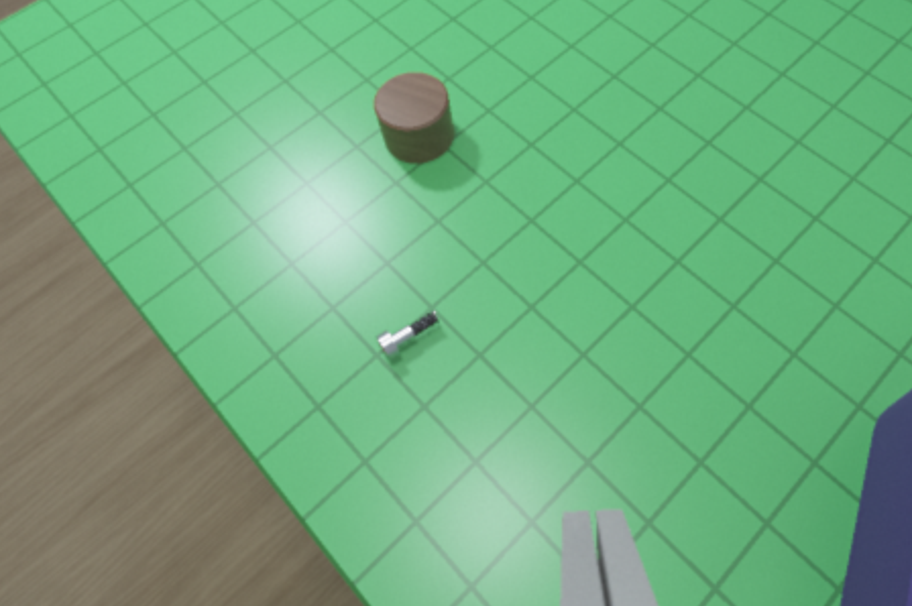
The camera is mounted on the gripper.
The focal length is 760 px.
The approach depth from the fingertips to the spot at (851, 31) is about 27.8 centimeters.
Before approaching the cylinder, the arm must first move 5.7 centimeters to the left and 5.9 centimeters up.
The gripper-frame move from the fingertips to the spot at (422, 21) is 6.2 centimeters to the left, 10.5 centimeters up and 29.2 centimeters forward.
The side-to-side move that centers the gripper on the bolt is 5.6 centimeters to the left.
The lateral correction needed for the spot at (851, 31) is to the right.
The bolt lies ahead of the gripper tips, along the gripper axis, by 17.1 centimeters.
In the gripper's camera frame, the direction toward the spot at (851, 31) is up.
